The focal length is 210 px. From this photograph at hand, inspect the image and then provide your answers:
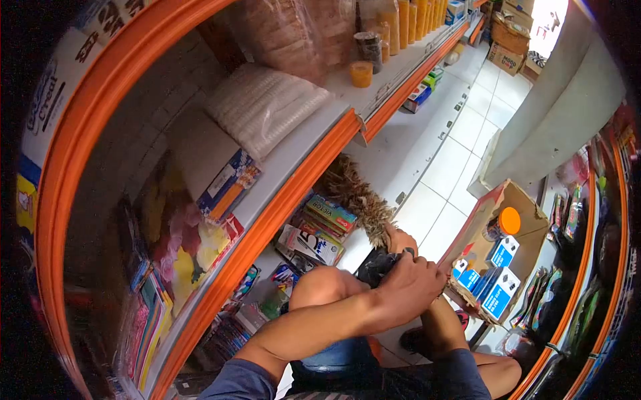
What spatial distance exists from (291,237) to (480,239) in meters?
0.696

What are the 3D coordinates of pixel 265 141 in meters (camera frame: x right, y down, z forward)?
(-0.080, -0.074, 0.236)

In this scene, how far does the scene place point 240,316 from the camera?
20.83 inches

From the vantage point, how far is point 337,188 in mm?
642

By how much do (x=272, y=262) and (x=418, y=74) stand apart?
0.684 metres

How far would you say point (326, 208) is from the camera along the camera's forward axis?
0.609m

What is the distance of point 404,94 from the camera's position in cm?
37.1

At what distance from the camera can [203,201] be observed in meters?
0.226

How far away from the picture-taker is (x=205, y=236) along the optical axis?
24.3 centimetres

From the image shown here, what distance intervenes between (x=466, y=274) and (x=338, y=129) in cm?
67.4

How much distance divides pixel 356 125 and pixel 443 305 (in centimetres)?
38.8

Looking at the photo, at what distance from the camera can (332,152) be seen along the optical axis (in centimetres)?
28.2

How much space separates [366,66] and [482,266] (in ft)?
2.653

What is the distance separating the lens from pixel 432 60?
15.31 inches

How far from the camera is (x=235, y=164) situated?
9.22 inches

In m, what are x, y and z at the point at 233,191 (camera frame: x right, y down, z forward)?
(-0.120, -0.012, 0.231)

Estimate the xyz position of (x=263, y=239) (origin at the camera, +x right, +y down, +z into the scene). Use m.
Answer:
(-0.090, 0.050, 0.259)
